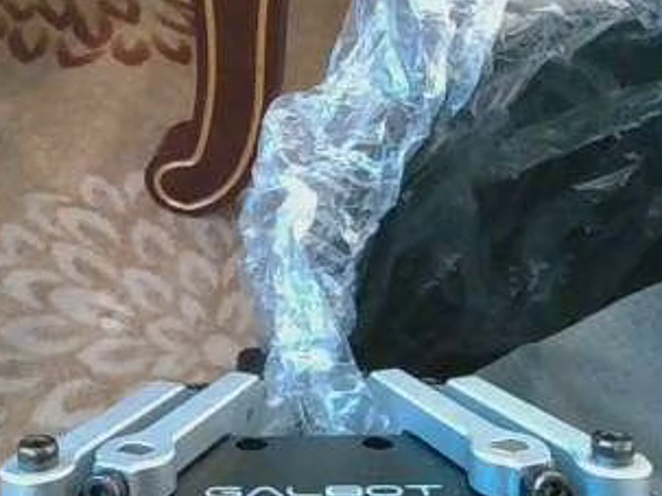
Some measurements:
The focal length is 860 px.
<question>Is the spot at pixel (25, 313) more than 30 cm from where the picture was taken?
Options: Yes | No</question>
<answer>Yes</answer>
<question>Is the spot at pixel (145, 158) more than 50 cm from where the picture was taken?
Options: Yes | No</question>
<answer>Yes</answer>
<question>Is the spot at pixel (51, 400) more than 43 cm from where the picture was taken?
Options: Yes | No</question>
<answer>Yes</answer>
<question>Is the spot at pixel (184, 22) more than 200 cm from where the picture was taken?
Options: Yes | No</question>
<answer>No</answer>
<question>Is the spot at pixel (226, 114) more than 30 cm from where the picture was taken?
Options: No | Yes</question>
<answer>Yes</answer>
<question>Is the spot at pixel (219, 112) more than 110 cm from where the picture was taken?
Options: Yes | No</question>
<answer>No</answer>
